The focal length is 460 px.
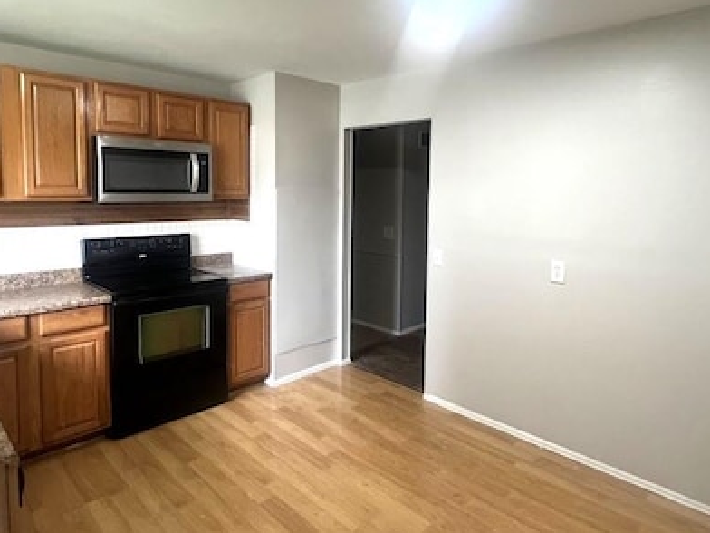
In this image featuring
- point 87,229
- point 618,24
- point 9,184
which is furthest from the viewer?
point 87,229

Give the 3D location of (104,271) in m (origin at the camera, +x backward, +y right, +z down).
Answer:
(-3.18, -1.71, 0.01)

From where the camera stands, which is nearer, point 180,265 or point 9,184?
point 9,184

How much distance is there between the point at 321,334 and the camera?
3.93 m

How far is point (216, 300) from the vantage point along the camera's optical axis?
319 centimetres

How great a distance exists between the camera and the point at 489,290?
2.94 metres

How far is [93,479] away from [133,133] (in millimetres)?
2034

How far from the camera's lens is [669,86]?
2078mm

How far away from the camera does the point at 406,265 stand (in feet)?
16.2

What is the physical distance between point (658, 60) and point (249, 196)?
286 centimetres

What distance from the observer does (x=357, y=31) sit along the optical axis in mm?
2384

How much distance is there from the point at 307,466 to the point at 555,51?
8.80 feet

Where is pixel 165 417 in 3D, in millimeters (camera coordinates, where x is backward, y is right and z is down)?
(-3043, -1198, 937)

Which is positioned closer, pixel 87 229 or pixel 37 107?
pixel 37 107

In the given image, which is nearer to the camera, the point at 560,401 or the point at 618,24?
the point at 618,24

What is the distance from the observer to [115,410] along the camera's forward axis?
284 cm

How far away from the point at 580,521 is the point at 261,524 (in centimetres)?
146

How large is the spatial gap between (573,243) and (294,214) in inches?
79.1

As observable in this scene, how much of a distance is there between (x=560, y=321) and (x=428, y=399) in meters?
1.20

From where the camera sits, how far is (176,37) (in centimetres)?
256

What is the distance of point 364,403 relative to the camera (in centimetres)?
335

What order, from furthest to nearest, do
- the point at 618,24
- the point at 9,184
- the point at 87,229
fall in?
the point at 87,229 > the point at 9,184 > the point at 618,24

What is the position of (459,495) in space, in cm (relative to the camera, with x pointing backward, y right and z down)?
(-237, 52, 112)
